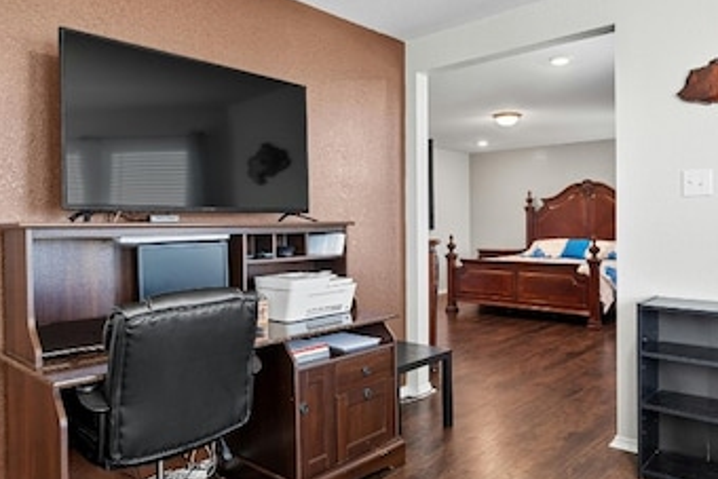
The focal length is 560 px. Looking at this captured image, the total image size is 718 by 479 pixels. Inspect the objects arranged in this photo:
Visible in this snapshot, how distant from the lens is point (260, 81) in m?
2.66

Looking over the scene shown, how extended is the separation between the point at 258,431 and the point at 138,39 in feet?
5.66

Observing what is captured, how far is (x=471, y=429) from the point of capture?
3.10 m

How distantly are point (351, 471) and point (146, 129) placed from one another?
5.34ft

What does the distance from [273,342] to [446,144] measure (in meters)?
6.69

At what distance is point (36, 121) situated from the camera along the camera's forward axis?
217 cm

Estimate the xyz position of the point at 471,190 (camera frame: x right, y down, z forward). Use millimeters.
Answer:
(1926, -822, 9360)

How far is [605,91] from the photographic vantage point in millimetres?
5117

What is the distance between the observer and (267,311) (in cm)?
245

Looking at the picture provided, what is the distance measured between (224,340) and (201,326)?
0.11m

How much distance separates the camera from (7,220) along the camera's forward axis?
2094mm

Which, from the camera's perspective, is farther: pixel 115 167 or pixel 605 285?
pixel 605 285

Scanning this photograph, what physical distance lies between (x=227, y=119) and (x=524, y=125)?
5166 millimetres

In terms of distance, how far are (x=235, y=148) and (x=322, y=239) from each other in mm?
594

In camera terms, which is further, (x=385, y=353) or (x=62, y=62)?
(x=385, y=353)

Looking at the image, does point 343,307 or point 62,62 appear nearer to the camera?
point 62,62

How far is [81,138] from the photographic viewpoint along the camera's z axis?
2.09 m

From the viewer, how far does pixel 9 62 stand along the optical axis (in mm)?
2101

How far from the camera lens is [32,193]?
216cm

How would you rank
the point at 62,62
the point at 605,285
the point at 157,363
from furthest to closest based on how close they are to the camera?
the point at 605,285 > the point at 62,62 > the point at 157,363

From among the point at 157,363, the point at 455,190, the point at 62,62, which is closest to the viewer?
the point at 157,363

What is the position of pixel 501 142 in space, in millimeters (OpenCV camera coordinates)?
(2146, -1452, 8254)

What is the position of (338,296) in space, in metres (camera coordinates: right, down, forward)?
(-0.08, 0.26, 2.59)
